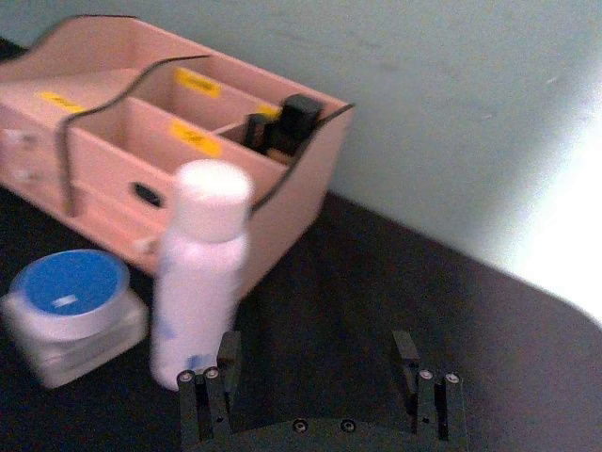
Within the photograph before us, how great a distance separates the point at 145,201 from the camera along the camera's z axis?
0.281 metres

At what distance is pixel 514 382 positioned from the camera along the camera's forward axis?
31.7cm

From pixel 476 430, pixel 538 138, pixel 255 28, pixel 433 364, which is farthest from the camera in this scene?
pixel 255 28

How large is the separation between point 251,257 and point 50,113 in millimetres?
208

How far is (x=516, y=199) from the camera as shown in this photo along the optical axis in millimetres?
421

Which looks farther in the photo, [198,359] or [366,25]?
[366,25]

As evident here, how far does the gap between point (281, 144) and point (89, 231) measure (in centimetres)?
18.3

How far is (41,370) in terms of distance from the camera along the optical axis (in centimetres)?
21.6

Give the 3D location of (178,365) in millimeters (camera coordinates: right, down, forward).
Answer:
(-72, 84, 221)

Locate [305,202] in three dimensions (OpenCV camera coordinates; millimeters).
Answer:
(7, -23, 358)

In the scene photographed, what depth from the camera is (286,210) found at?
1.021 ft

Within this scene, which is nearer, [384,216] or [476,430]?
[476,430]

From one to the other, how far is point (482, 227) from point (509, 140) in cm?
10.8

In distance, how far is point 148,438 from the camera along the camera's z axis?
0.699 feet

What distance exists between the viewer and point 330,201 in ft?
1.573

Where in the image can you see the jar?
[74,301]

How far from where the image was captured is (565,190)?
397mm

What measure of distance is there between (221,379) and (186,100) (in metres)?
0.307

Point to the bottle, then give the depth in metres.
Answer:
[203,273], 0.177 metres
